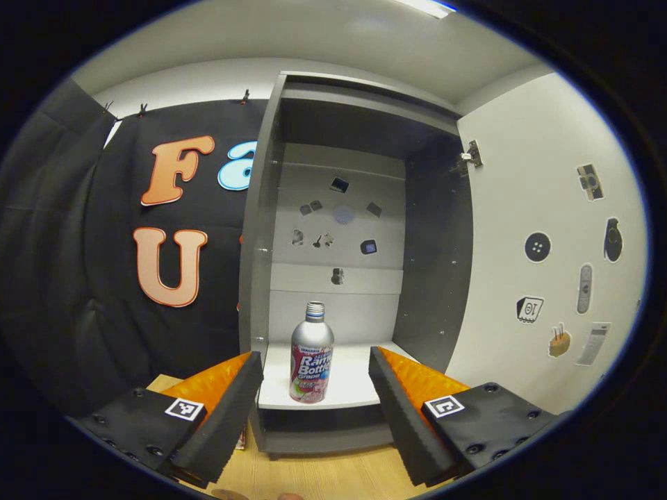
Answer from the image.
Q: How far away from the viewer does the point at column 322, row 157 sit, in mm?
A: 577 millimetres.
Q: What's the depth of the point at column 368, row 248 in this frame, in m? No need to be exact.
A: 0.59 metres.
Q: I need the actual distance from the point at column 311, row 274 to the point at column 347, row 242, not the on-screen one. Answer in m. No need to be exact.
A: 0.13 metres.
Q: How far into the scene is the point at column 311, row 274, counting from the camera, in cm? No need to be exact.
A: 55 centimetres.
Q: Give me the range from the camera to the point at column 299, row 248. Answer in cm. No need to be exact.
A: 56 centimetres.
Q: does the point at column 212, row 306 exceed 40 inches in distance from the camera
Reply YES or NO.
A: NO.
